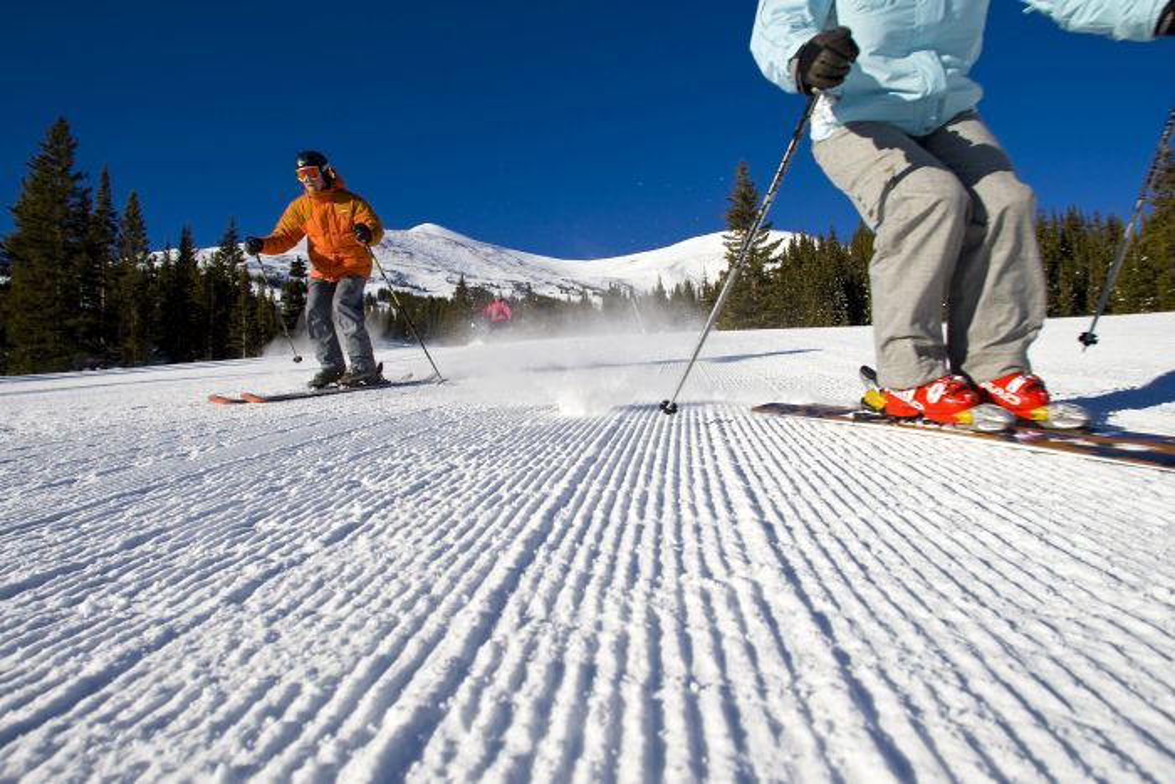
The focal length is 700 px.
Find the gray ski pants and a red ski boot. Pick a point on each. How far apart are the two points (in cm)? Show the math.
Gray ski pants: pixel (944, 247), depth ~ 165.8 cm
Red ski boot: pixel (947, 405), depth ~ 165.2 cm
Gap in the image plane ~ 37.6 cm
Depth gap = 165.8 - 165.2 = 0.6 cm
Total distance = sqrt(gap in the image plane**2 + depth gap**2) = sqrt(37.6**2 + 0.6**2) = 37.6 cm
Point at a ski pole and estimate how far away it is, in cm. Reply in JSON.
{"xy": [744, 247], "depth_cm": 219.2}
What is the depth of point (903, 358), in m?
1.742
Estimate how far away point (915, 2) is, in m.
1.776
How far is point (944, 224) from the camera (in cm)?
164.7
